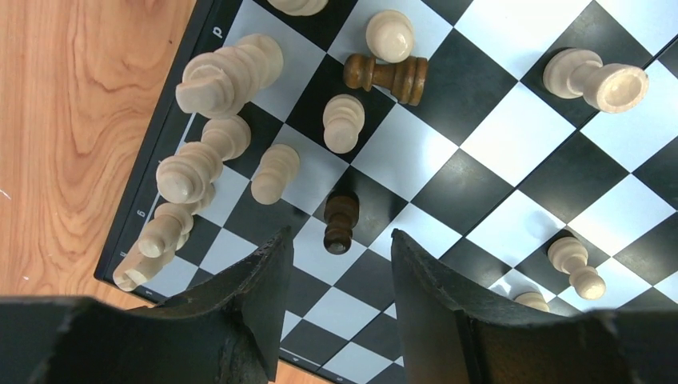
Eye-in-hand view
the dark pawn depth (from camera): 14.0 centimeters
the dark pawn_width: 1.3 centimeters
